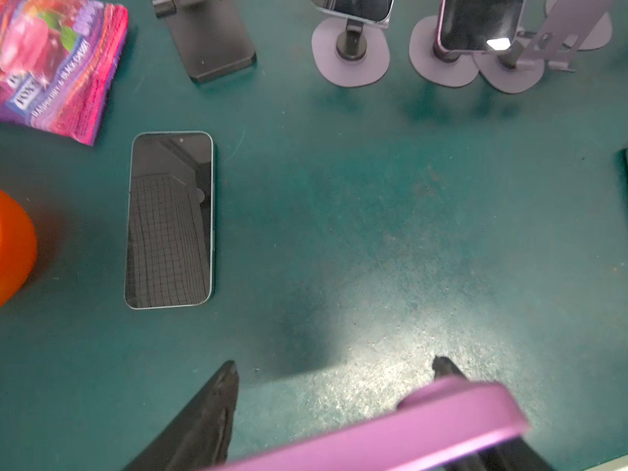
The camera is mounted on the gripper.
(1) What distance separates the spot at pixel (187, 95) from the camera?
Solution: approximately 0.269 m
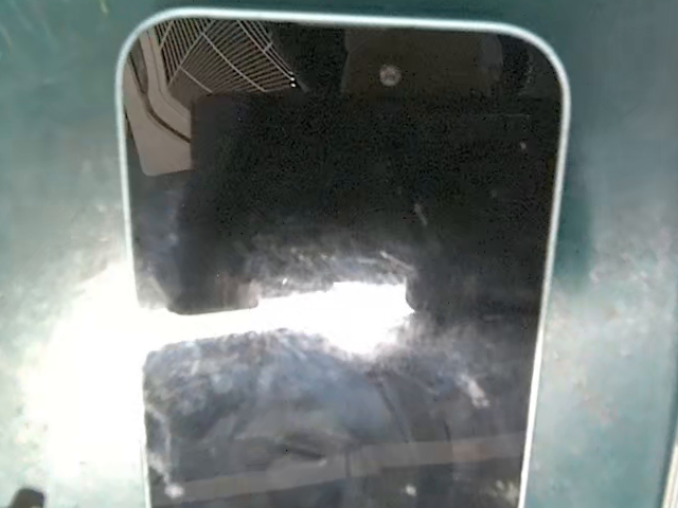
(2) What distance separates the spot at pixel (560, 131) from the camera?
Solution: approximately 0.112 m
